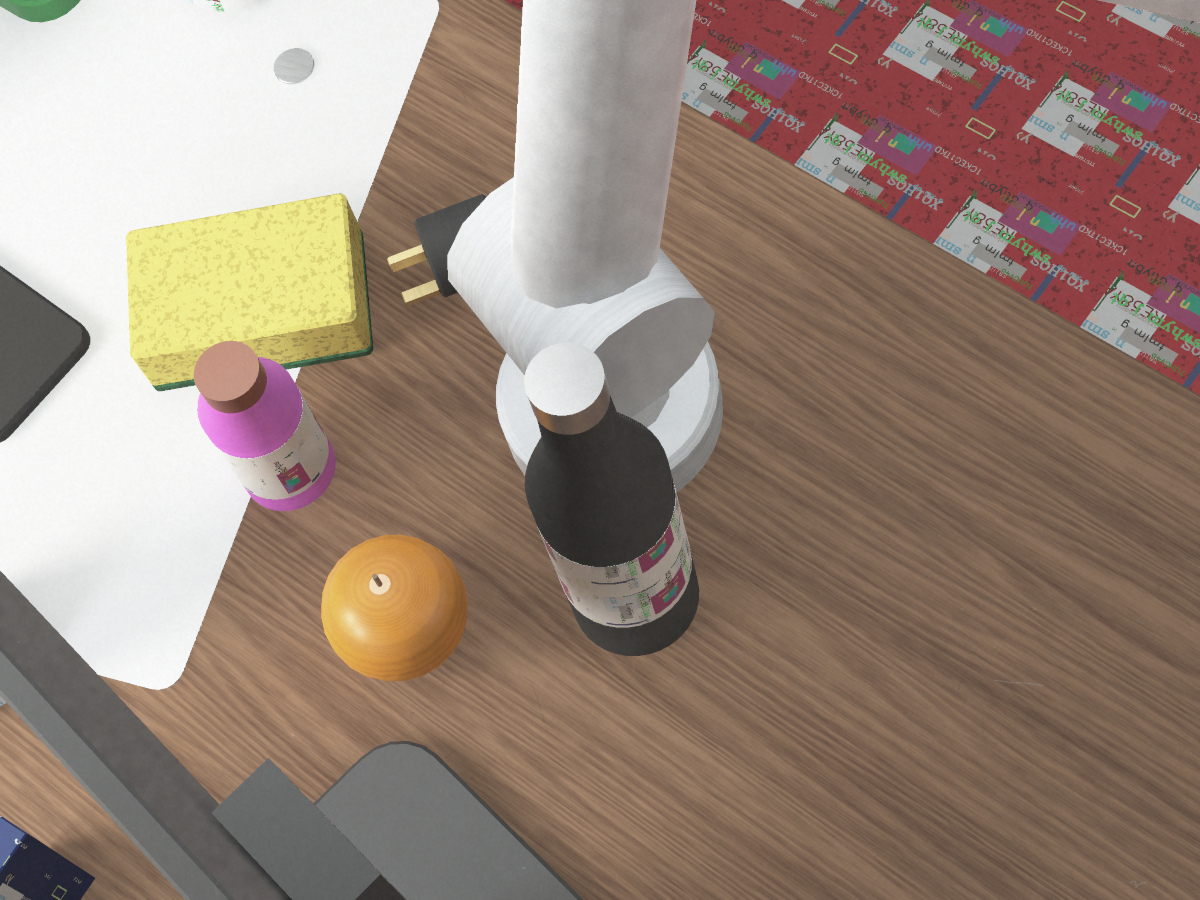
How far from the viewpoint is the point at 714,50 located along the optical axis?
216.8 centimetres

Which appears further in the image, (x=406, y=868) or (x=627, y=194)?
(x=406, y=868)

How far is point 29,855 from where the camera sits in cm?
90.7

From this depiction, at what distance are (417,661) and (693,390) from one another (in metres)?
0.180

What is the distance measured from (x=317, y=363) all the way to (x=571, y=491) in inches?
10.62

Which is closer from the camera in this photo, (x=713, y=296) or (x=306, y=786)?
(x=306, y=786)

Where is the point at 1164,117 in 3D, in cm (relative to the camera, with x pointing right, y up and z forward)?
(54.8, 32.3, 206.9)

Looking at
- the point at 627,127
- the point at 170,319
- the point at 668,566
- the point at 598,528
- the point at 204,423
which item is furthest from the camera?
the point at 170,319

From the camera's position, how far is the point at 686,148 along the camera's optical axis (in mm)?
1092

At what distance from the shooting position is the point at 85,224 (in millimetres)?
1120

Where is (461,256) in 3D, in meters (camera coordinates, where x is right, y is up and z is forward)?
(-0.059, 0.083, 0.914)

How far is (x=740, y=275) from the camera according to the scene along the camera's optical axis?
105.8 cm

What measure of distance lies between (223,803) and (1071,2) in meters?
1.666

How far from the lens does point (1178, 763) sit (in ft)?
3.054

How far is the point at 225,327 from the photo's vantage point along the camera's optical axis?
103.7 cm

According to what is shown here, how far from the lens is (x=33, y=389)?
107.3cm

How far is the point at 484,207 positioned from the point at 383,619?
188 millimetres
